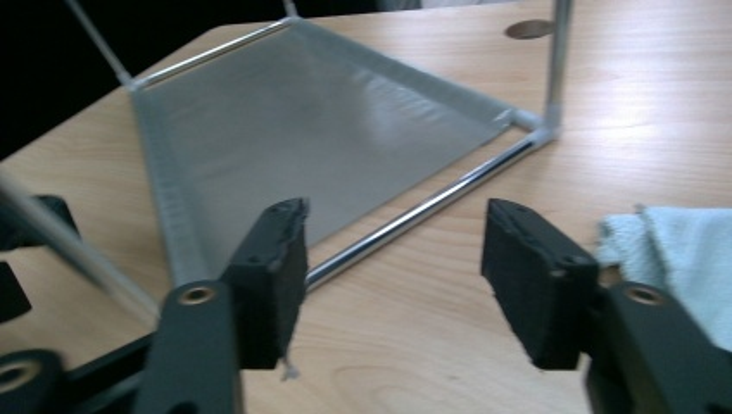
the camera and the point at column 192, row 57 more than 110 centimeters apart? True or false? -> False.
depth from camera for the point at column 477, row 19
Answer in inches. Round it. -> 17 inches or so.
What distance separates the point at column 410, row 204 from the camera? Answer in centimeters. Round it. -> About 24 centimeters.
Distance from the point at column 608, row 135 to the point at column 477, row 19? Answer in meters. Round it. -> Around 0.26 meters.
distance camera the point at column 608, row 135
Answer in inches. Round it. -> It's roughly 10 inches from the lens.
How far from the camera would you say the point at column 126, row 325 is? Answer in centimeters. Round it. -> The point at column 126, row 325 sits about 23 centimeters away.
